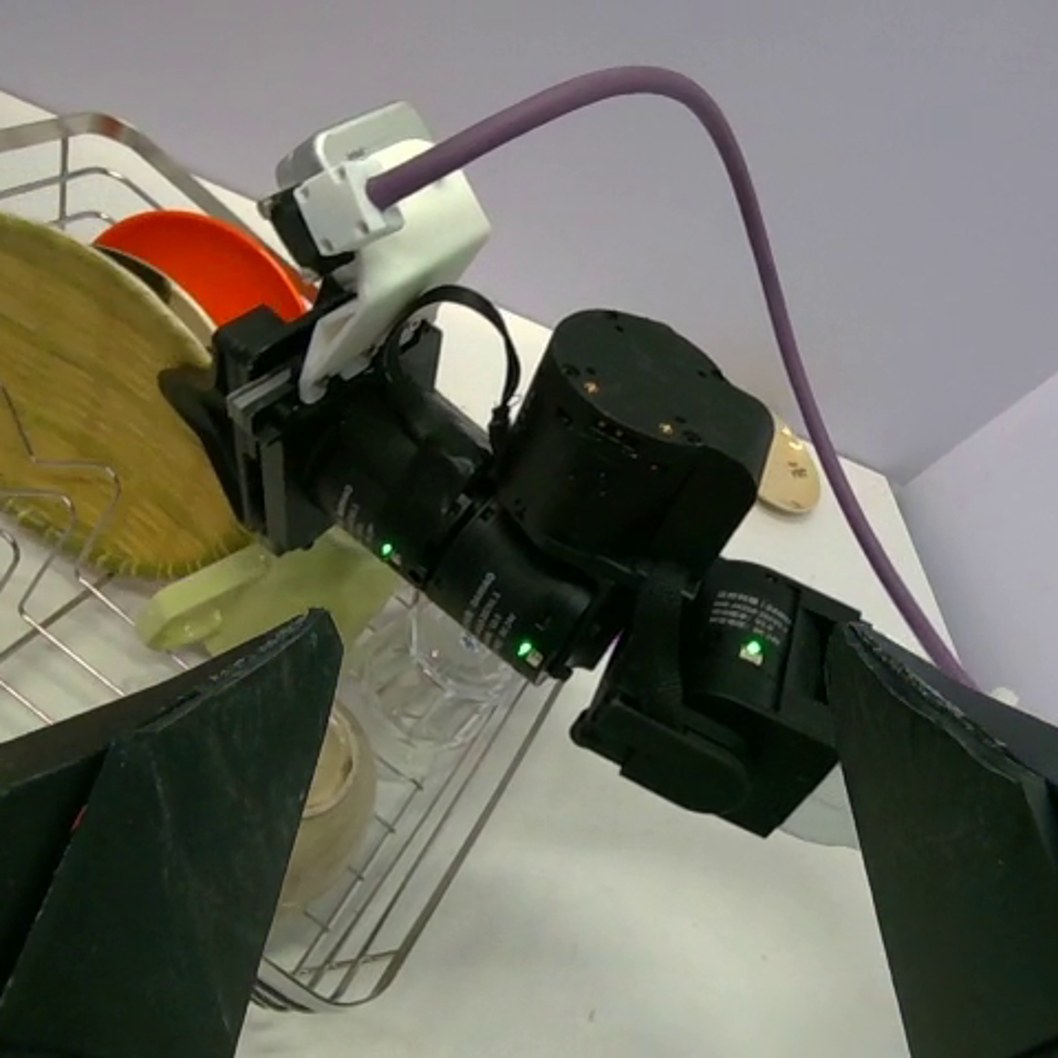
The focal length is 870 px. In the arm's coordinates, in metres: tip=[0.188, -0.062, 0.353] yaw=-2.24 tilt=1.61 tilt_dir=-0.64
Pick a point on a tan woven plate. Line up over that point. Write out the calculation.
Tan woven plate: at (16, 303)
Spot straight below the gripper: (115, 1024)
Offset right in the image ≈ -0.158 m
Offset up in the image ≈ 0.234 m
Image right, in the arm's axes = (cos(yaw), sin(yaw)) = (cos(-2.24), sin(-2.24)) = (-0.620, -0.784)
Image up, in the arm's axes = (-sin(yaw), cos(yaw)) = (0.784, -0.620)
Move = offset right × image right + offset up × image up = -0.158 × (-0.620, -0.784) + 0.234 × (0.784, -0.620) = (0.281, -0.021) m
Target = tip + move = (0.188, -0.062) + (0.281, -0.021) = (0.469, -0.083) m
Distance to move = √(0.281² + (-0.021)²) = 0.282 m
Lined up before the move (within 0.02 m)? 0.282 ≥ 0.02, so no
